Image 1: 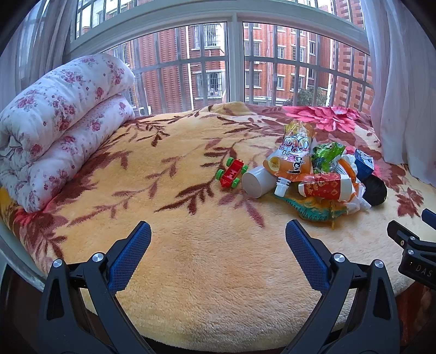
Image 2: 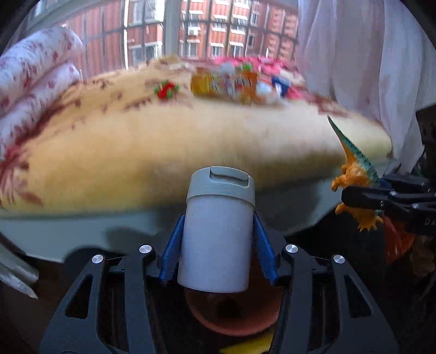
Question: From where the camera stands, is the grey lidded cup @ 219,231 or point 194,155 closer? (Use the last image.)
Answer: the grey lidded cup @ 219,231

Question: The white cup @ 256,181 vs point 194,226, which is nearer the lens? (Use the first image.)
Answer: point 194,226

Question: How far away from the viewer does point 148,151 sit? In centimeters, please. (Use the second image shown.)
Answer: 17.1 centimeters

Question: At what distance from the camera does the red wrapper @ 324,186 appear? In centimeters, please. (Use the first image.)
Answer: 19.8 centimeters

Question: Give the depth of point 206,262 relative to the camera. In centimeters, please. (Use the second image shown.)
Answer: 8.1 centimeters

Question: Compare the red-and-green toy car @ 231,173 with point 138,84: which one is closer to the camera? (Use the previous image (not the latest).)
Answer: the red-and-green toy car @ 231,173

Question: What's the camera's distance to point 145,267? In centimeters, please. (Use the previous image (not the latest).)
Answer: 15.7 centimeters

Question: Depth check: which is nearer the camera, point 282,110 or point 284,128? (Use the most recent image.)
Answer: point 284,128

